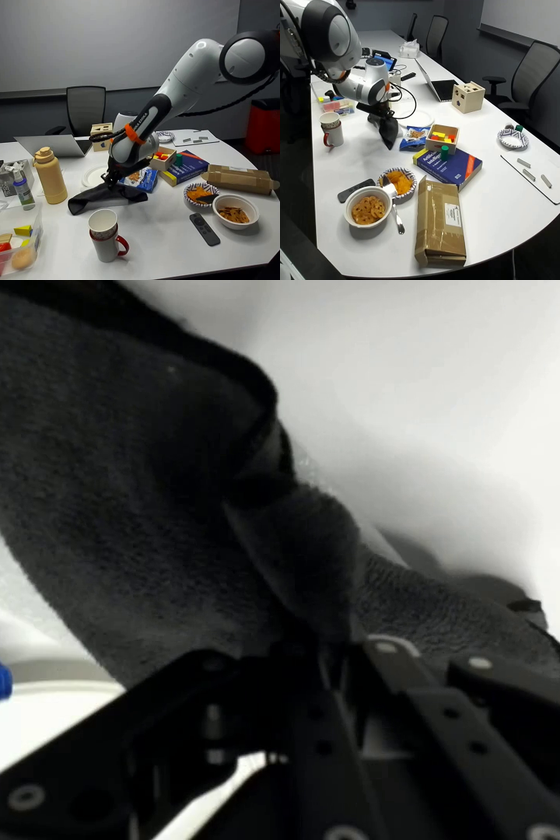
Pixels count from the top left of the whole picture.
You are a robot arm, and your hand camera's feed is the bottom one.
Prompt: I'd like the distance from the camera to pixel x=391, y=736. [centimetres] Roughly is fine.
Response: 11 cm

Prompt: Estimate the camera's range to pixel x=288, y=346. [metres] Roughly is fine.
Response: 0.20 m

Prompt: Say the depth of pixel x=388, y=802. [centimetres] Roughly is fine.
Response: 9 cm

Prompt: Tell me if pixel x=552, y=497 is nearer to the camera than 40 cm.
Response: yes

